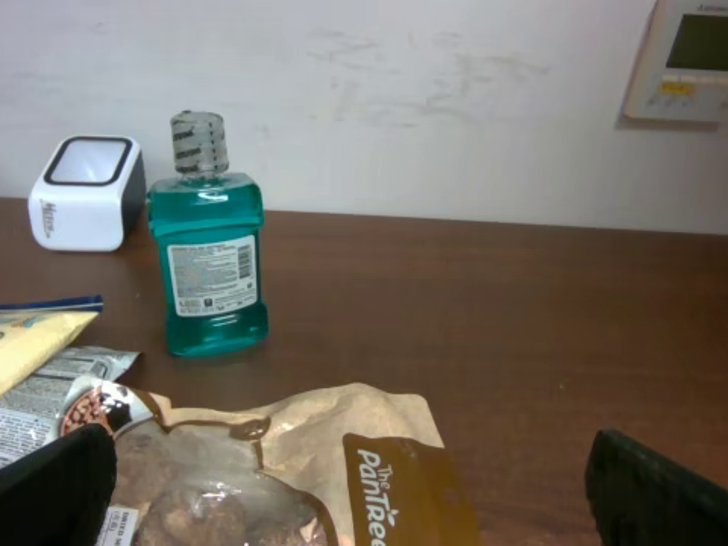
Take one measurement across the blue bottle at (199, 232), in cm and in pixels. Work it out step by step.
Physical size ≈ 7.0 cm
Endpoints: (155, 238), (262, 225)
Size in the image = √((262 - 155)² + (238 - 225)²) = 108 px
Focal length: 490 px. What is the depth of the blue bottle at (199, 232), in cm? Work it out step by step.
Depth = focal length × physical size / size in the image = 490 × 7.0 / 108 = 31.8 cm
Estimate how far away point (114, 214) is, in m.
0.49
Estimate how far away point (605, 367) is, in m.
0.39
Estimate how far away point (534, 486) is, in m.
0.29
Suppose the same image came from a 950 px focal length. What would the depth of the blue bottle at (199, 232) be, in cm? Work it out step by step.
Depth = focal length × physical size / size in the image = 950 × 7.0 / 108 = 61.6 cm
